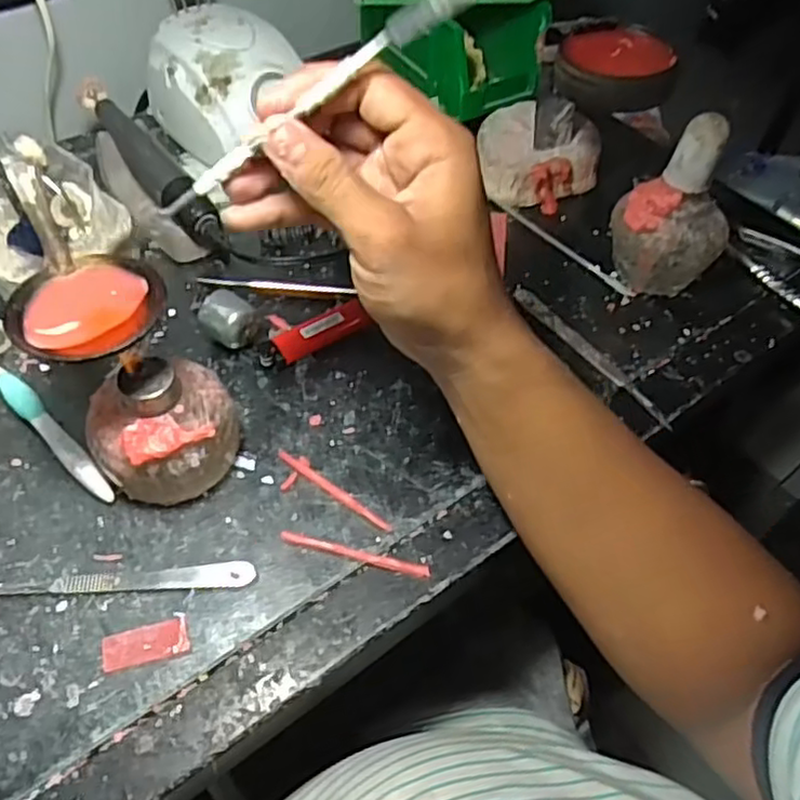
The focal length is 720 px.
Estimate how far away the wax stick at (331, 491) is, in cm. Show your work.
Endpoints: (279, 450), (386, 532)
Real span ≈ 7.6 cm
Span in pixels = √((386 − 279)² + (532 − 450)²) = 135 px
Distance = focal length × real span ÷ span in pixels = 720 × 7.6 ÷ 135 = 40.5 cm
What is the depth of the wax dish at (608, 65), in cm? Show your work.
Endpoints: (553, 70), (677, 70)
Real span ≈ 7.9 cm
Span in pixels = 677 − 553 = 124 px
Distance = focal length × real span ÷ span in pixels = 720 × 7.9 ÷ 124 = 45.9 cm
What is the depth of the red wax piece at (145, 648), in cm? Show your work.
Endpoints: (101, 659), (188, 634)
Real span ≈ 4.4 cm
Span in pixels = √((188 − 101)² + (659 − 634)²) = 91 px
Distance = focal length × real span ÷ span in pixels = 720 × 4.4 ÷ 91 = 34.8 cm
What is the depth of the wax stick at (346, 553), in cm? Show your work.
Endpoints: (281, 537), (430, 574)
Real span ≈ 8.1 cm
Span in pixels = √((430 − 281)² + (574 − 537)²) = 154 px
Distance = focal length × real span ÷ span in pixels = 720 × 8.1 ÷ 154 = 37.9 cm
